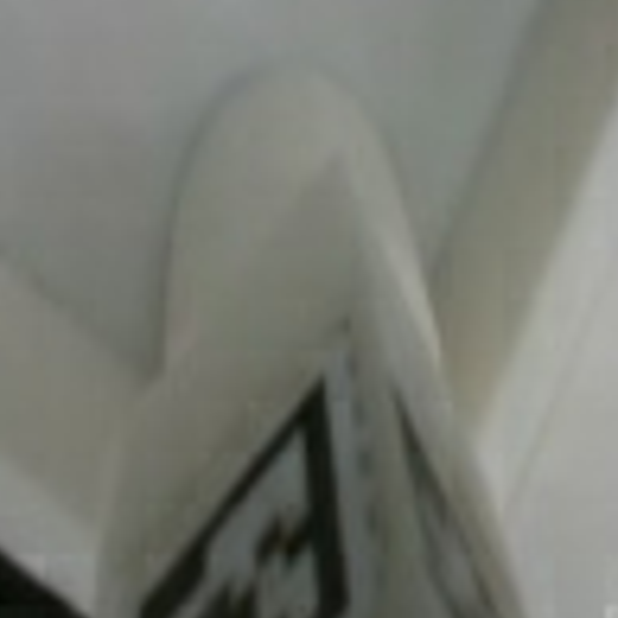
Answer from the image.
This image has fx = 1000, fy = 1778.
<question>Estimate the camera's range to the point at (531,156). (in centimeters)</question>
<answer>12.9 centimeters</answer>
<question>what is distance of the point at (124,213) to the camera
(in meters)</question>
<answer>0.142 meters</answer>
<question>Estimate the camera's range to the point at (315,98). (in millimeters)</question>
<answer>139 millimeters</answer>
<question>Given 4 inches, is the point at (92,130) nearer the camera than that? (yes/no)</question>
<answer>no</answer>
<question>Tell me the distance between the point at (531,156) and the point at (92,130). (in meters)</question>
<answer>0.059 meters</answer>
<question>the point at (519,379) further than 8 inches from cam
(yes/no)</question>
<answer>no</answer>
